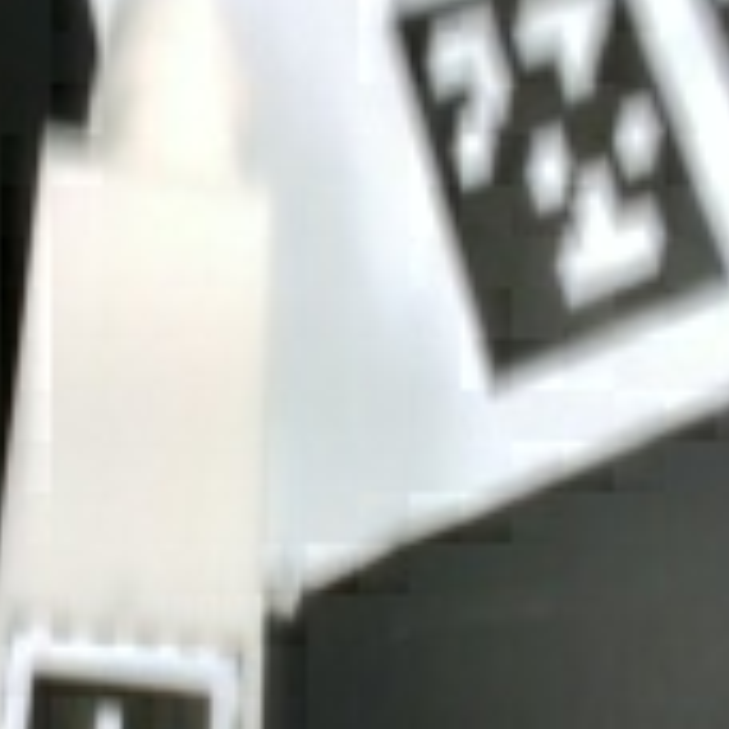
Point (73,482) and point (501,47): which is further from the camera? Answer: point (501,47)
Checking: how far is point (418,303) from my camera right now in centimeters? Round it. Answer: 17cm
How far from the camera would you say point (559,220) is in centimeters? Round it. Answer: 18cm
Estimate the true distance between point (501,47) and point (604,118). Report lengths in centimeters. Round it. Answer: 2cm
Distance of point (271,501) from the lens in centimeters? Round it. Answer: 15cm
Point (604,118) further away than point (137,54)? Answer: yep
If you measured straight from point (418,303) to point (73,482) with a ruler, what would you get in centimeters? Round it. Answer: 7cm
